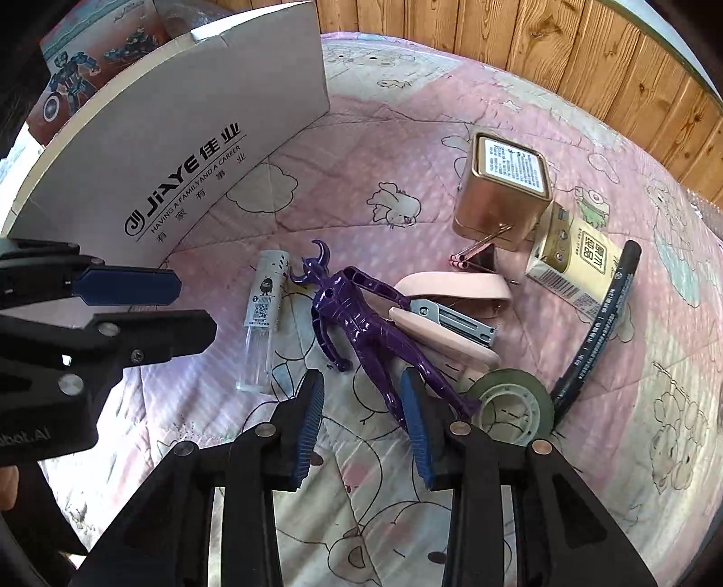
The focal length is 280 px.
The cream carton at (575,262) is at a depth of 125 mm.
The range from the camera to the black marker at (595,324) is 110 mm.
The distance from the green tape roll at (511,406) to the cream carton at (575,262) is 90 mm.
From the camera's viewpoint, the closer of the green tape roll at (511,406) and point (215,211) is the green tape roll at (511,406).
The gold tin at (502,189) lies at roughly 119 mm from the camera.
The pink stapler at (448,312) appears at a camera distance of 125 mm.
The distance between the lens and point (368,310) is 127 mm.
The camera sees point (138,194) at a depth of 120 mm.
